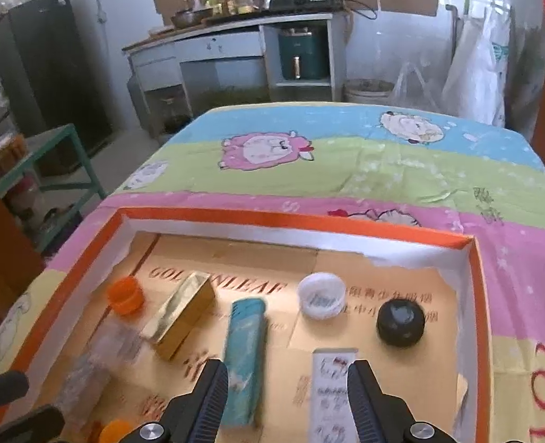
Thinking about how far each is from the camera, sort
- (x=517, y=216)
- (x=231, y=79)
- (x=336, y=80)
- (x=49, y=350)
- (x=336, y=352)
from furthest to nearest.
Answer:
(x=231, y=79) > (x=336, y=80) > (x=517, y=216) > (x=49, y=350) > (x=336, y=352)

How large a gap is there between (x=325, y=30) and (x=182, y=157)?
1.352 m

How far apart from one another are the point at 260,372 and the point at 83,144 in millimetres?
2751

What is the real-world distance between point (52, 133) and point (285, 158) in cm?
148.7

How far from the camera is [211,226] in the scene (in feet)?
0.872

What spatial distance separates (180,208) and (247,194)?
3.19 inches

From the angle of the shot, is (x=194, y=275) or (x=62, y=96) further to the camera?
(x=62, y=96)

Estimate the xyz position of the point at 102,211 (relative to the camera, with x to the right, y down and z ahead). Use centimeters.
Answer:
(-20.1, -1.9, 35.3)

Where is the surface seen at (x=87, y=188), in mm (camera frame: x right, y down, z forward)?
(-989, -218, 1567)

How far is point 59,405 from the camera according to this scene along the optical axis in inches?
5.99

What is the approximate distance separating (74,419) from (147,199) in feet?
0.818

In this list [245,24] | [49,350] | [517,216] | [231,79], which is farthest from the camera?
[231,79]

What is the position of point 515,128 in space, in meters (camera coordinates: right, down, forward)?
(1.022, -0.459, 1.094)

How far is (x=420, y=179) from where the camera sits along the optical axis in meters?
0.309

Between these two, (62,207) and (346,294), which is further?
(62,207)

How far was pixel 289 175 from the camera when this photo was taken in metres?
0.341

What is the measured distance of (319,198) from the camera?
30.1 cm

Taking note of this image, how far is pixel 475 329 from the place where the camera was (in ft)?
0.508

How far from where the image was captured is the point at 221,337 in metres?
0.197

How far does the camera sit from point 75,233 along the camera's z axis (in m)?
0.327

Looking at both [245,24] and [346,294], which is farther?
[245,24]

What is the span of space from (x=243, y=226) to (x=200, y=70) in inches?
72.22

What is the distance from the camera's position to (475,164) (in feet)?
1.071
